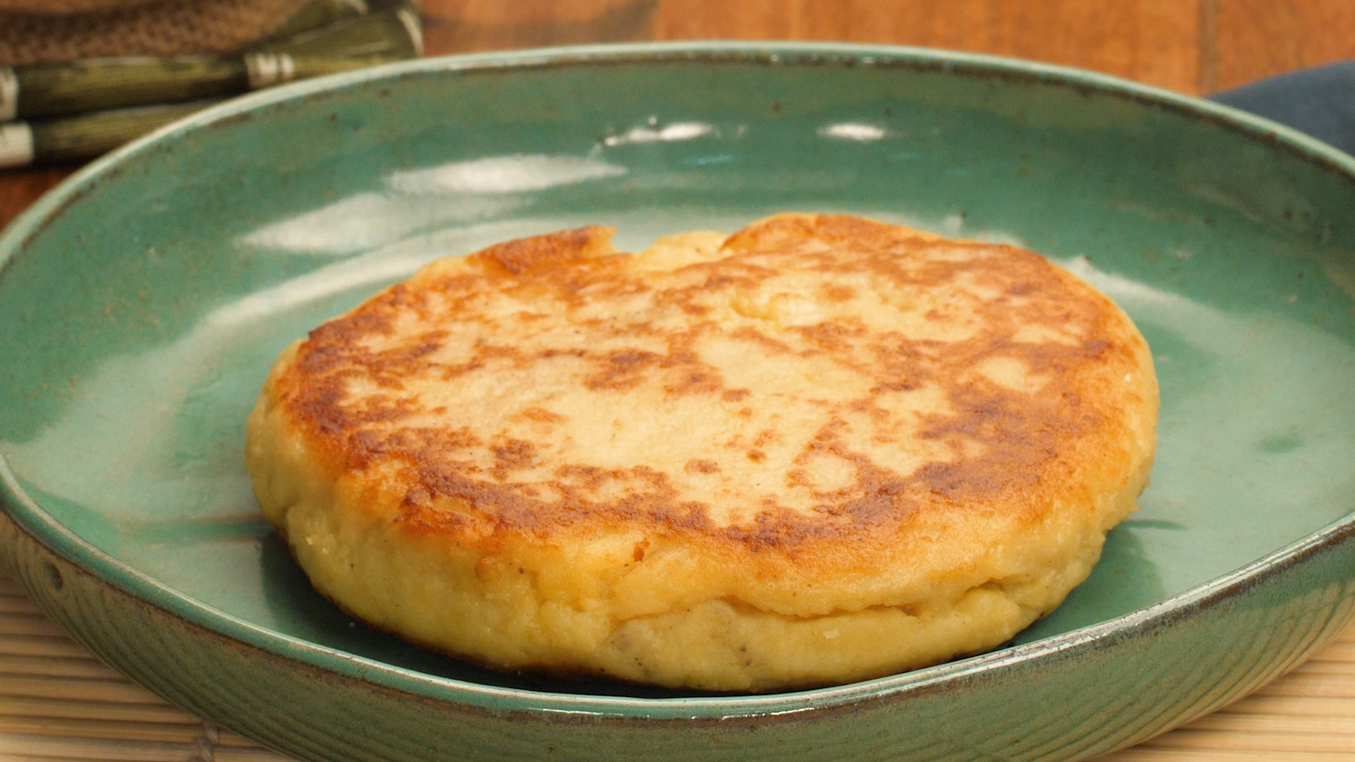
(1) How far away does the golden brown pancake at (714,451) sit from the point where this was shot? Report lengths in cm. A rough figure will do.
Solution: roughly 28 centimeters
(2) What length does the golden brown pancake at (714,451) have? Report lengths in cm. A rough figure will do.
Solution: roughly 12 centimeters
